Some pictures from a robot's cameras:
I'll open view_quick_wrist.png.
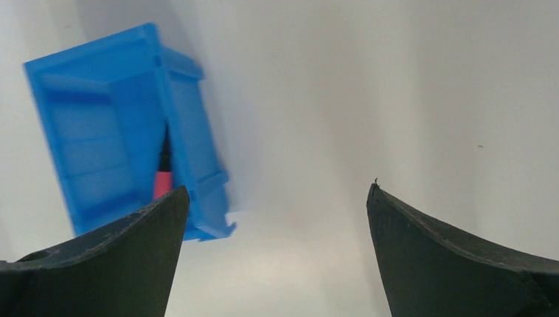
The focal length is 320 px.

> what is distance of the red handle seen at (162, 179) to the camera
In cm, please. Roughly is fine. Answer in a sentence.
The red handle seen at (162, 179) lies at roughly 42cm from the camera.
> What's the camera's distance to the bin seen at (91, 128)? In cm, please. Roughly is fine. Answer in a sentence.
Seen from the camera, the bin seen at (91, 128) lies at a depth of 39cm.
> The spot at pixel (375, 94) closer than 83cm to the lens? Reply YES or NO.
YES
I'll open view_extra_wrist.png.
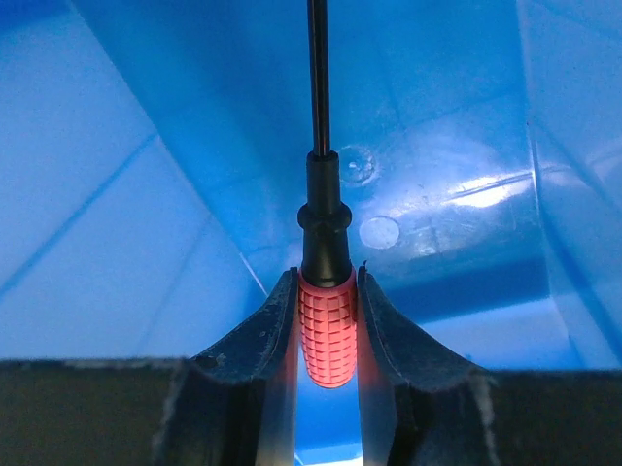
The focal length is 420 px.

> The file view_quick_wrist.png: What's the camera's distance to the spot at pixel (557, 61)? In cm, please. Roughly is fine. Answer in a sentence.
From where the picture was taken, the spot at pixel (557, 61) is about 35cm away.
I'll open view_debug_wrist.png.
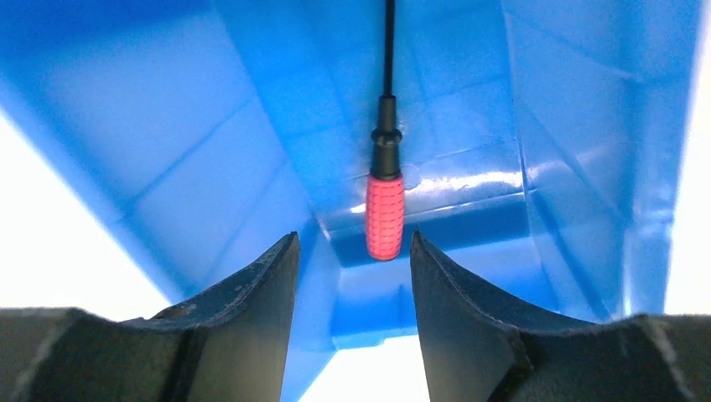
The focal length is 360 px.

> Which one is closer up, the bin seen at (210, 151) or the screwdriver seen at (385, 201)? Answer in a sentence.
Of the two, the bin seen at (210, 151) and the screwdriver seen at (385, 201), the one nearest the camera is the bin.
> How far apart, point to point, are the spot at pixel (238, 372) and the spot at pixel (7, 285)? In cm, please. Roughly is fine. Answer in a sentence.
The real-world distance between the spot at pixel (238, 372) and the spot at pixel (7, 285) is approximately 39cm.
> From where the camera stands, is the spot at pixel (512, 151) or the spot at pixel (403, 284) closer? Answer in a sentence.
Comparing the spot at pixel (512, 151) with the spot at pixel (403, 284), the nearer to the camera is the spot at pixel (512, 151).
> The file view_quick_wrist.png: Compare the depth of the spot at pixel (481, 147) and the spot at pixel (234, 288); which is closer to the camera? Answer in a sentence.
Of the two, the spot at pixel (481, 147) and the spot at pixel (234, 288), the one nearest the camera is the spot at pixel (481, 147).
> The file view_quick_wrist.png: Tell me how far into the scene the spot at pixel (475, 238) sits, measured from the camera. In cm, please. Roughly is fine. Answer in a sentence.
In camera coordinates, the spot at pixel (475, 238) has a depth of 9cm.
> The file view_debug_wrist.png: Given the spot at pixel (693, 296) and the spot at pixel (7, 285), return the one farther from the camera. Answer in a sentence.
In terms of distance to the camera, between the spot at pixel (693, 296) and the spot at pixel (7, 285) the larger belongs to the spot at pixel (7, 285).
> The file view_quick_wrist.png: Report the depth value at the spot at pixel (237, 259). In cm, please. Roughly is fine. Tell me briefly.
The spot at pixel (237, 259) is at a depth of 44cm.
